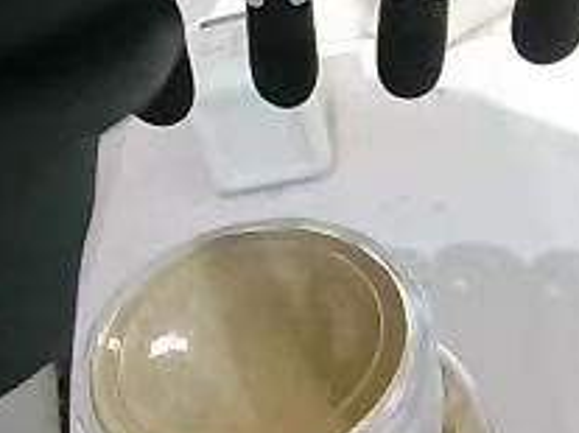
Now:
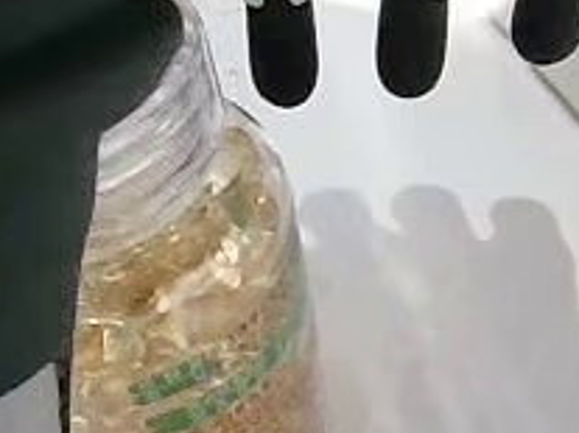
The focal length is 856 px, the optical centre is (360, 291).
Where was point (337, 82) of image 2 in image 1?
[555, 233]
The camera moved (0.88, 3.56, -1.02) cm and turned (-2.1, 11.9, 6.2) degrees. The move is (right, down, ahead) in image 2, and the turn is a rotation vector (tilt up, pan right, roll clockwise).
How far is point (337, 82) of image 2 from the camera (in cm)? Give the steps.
Match in image 1: (555, 233)
Lens distortion: small
With the camera's turn undone = (555, 233) rotated by (2.1, -11.9, -6.2) degrees = (366, 192)
Parallax in y = 192 - 82 = 110 px
Pixels from centre = 192 - 291 = -99 px
Depth = (focal length * move down - pixels from centre * move ahead) / parallax = (856 * 3.56 - (-99) * (-1.02)) / 110 = (3047.36 - 100.98) / 110 = 2946.38 / 110 = 26.8 cm
